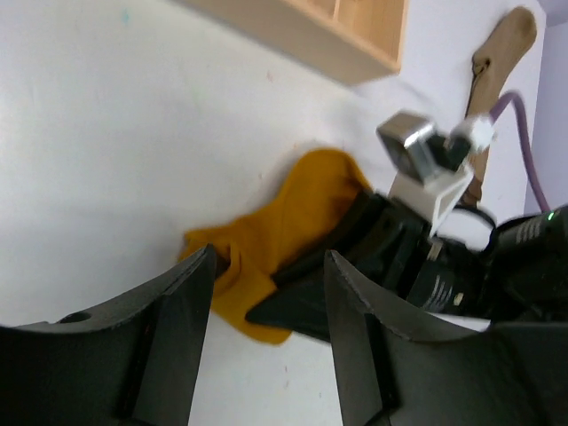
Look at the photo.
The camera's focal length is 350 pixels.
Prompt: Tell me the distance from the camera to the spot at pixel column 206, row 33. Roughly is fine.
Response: 23 cm

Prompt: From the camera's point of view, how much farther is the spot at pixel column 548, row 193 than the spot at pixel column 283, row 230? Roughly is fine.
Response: 38 cm

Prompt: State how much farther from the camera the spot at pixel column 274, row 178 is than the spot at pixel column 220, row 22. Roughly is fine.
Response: 4 cm

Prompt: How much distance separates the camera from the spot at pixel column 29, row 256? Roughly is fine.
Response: 18 cm

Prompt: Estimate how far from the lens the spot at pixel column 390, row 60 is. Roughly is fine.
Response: 27 cm

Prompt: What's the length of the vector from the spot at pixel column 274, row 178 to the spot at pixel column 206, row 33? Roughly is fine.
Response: 11 cm

